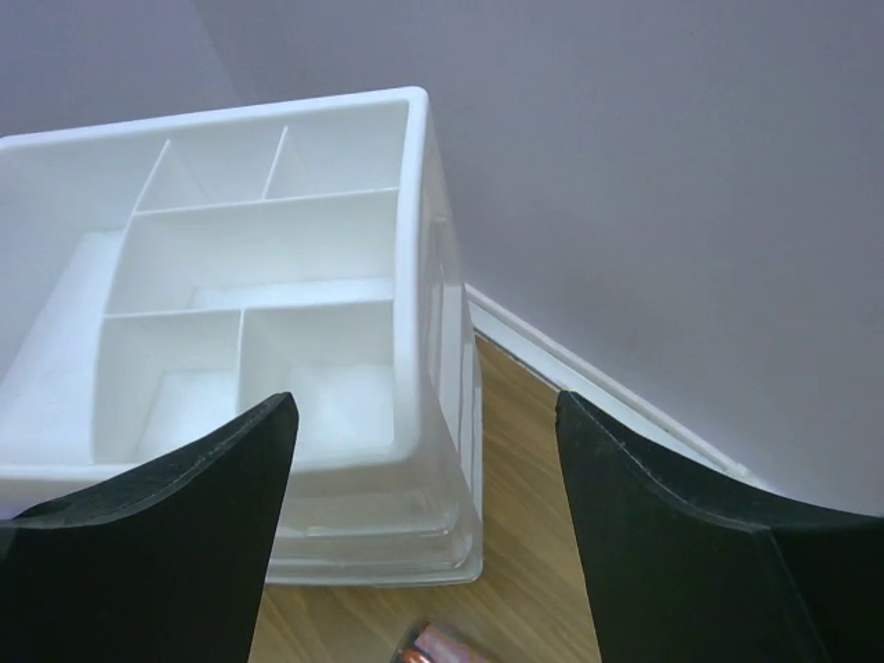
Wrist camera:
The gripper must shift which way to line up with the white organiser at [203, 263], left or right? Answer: That's left.
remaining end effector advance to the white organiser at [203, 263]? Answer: Approx. 11.7cm.
